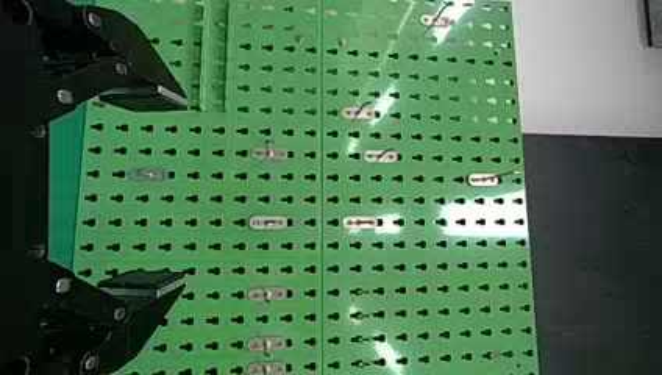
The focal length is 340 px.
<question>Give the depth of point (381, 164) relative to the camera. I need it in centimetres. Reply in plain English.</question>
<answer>It's roughly 85.3 cm from the lens.</answer>
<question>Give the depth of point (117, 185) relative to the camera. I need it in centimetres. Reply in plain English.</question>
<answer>It's roughly 76.9 cm from the lens.</answer>
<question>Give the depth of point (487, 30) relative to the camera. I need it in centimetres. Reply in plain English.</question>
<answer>It's roughly 93.7 cm from the lens.</answer>
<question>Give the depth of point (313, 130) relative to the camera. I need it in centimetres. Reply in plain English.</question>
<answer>It's roughly 84.3 cm from the lens.</answer>
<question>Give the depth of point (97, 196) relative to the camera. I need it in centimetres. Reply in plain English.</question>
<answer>It's roughly 76.2 cm from the lens.</answer>
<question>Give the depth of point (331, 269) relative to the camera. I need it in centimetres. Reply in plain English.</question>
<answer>It's roughly 82.3 cm from the lens.</answer>
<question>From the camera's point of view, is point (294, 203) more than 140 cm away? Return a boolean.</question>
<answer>False</answer>
